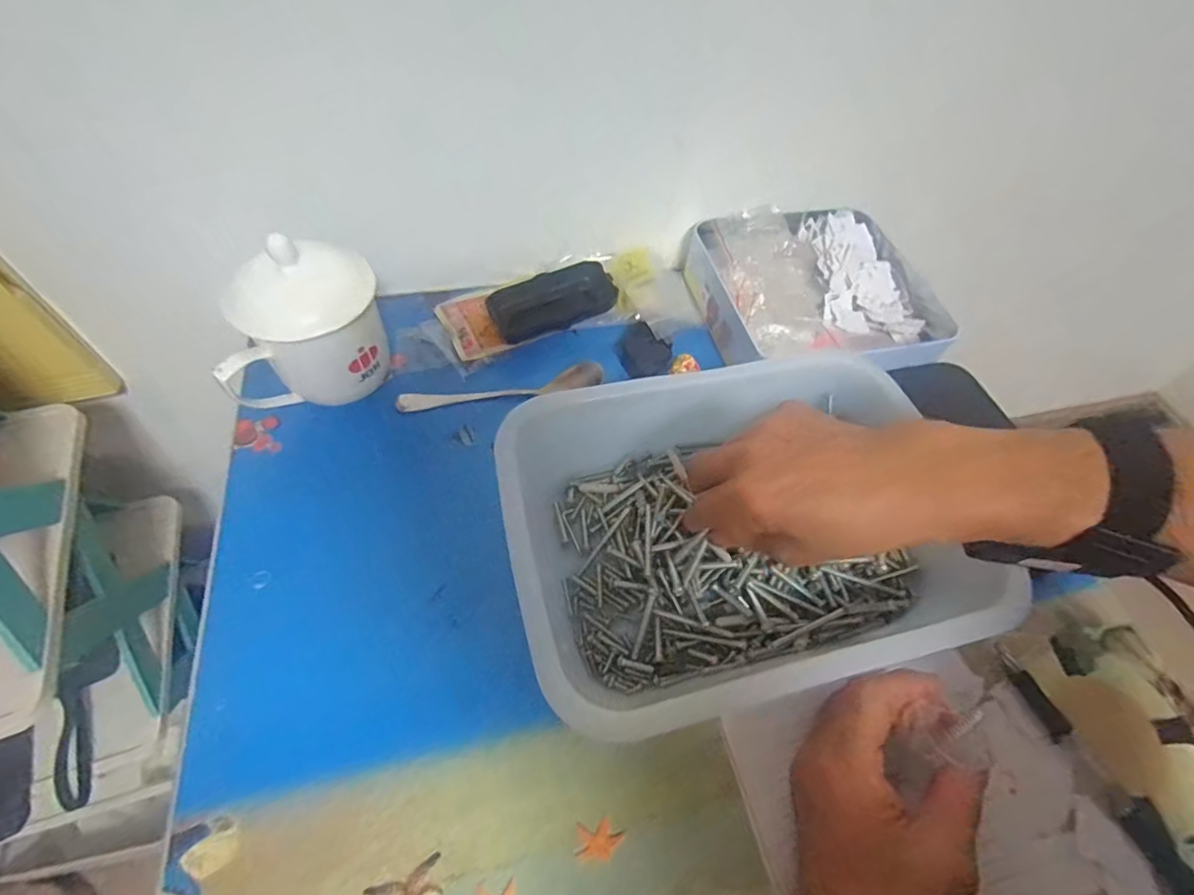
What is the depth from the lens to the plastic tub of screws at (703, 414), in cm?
35.6
